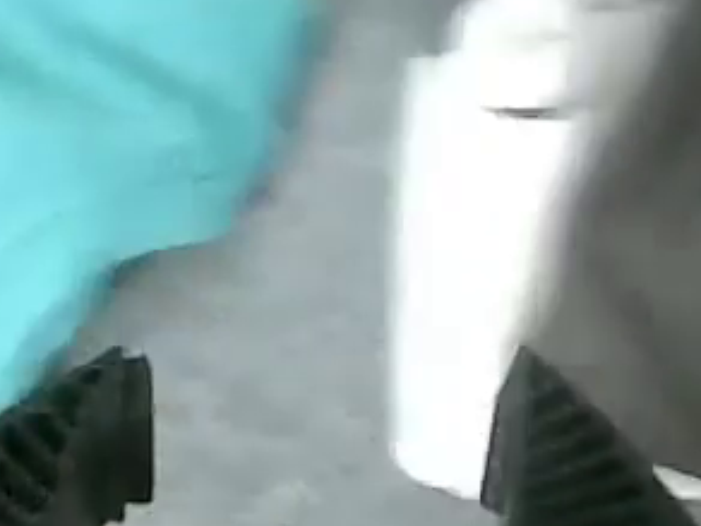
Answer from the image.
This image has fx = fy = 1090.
Query: Is the spot at x=510, y=34 more distant from the camera than 0.36m? (Y/N)
Result: N
Query: Straight-line distance, the spot at x=344, y=260 to the spot at x=699, y=106 (m)? Round it. Use a full sentence.
Result: The Euclidean distance from the spot at x=344, y=260 to the spot at x=699, y=106 measures 0.07m.
Query: Depth of the spot at x=699, y=106 from the viewer (m)? Round it. Use a full sentence.
Result: The image puts the spot at x=699, y=106 at a depth of 0.20m.
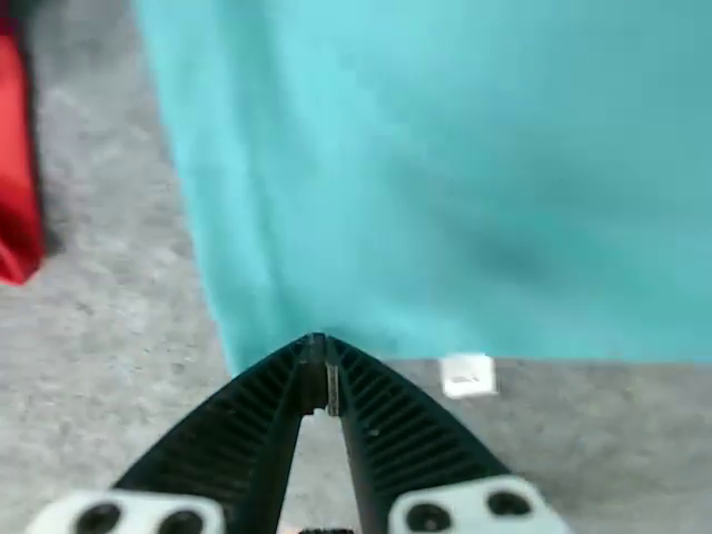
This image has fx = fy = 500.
Query: Is the spot at x=120, y=259 more distant from the camera than 0.3m? (Y/N)
Result: N
Query: Straight-line distance, the spot at x=600, y=90 to the spot at x=151, y=285 (m)? Round it. Use a full sentence.
Result: The Euclidean distance from the spot at x=600, y=90 to the spot at x=151, y=285 measures 0.13m.
Query: Depth of the spot at x=683, y=176 from the viewer (m)? Round it. Use a full sentence.
Result: The image puts the spot at x=683, y=176 at a depth of 0.13m.
